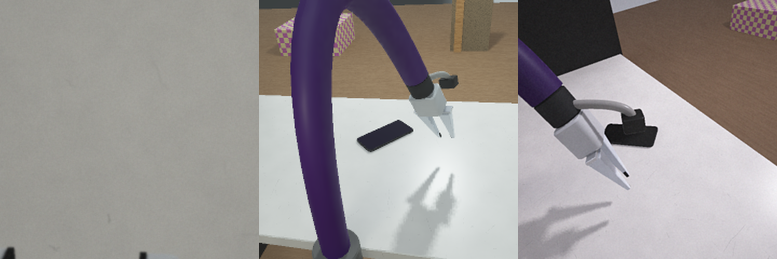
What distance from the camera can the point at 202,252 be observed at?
18.7 centimetres

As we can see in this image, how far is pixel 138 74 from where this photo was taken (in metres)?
0.179

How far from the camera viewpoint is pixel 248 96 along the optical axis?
0.186m

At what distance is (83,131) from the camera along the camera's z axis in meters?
0.177

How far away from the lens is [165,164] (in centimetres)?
18.3
